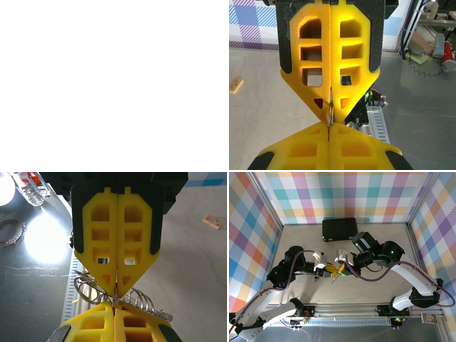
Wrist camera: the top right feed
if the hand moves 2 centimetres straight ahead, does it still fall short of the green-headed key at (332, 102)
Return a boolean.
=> False
